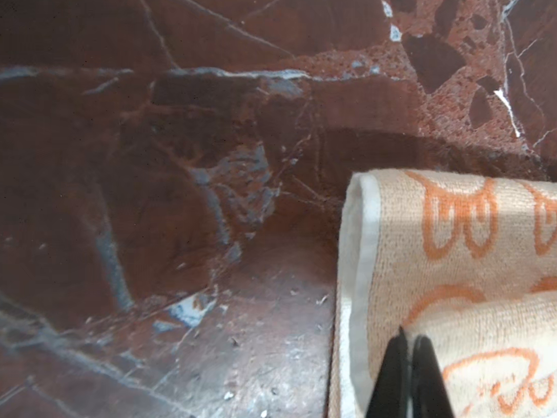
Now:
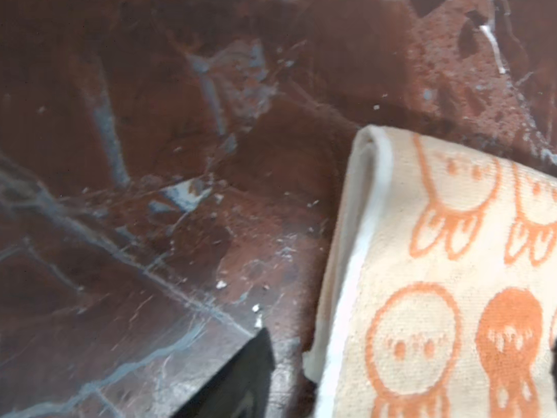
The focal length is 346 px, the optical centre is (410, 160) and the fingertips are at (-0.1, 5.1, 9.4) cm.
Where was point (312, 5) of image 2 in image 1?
[317, 98]
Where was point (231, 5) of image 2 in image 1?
[232, 111]
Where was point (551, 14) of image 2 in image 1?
out of view
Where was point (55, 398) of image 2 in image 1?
out of view
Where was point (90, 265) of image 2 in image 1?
[95, 395]
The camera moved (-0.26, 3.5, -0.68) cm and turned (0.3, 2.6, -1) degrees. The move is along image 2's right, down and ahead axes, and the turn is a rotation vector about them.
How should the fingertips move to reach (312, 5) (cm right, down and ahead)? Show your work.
In image 1: (317, 98)
Lens distortion: small
With the camera's turn undone = (317, 98) rotated by (-0.3, -2.6, 1) degrees = (301, 97)
Parallax in y = 97 - 5 = 92 px
Pixels from centre = 97 - 160 = -63 px
Depth = (focal length · move down - pixels from centre · move ahead) / parallax = (346 · 3.5 - (-63) · (-0.68)) / 92 = (1211 - 42.84) / 92 = 1168.16 / 92 = 12.7 cm
Right of the camera ≈ -3.6 cm
Down from the camera ≈ -5.3 cm
From the fingertips = (right, down, depth) - fingertips = (-3.6, -5.3, 12.7) - (-0.1, 5.1, 9.4) = (-3.5, -10.4, 3.3) cm
Would the fingertips close on that exact spot? no
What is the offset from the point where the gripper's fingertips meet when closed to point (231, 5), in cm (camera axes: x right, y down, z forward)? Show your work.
In image 1: (232, 111)
Lens distortion: small
With the camera's turn undone = (232, 111) rotated by (-0.3, -2.6, 1) degrees = (213, 108)
Parallax in y = 108 - 5 = 103 px
Pixels from centre = 108 - 160 = -52 px
Depth = (focal length · move down - pixels from centre · move ahead) / parallax = (346 · 3.5 - (-52) · (-0.68)) / 103 = (1211 - 35.36) / 103 = 1175.64 / 103 = 11.4 cm
Right of the camera ≈ -5.9 cm
Down from the camera ≈ -4.8 cm
From the fingertips = (right, down, depth) - fingertips = (-5.9, -4.8, 11.4) - (-0.1, 5.1, 9.4) = (-5.8, -9.9, 2.0) cm
Would the fingertips close on that exact spot? no
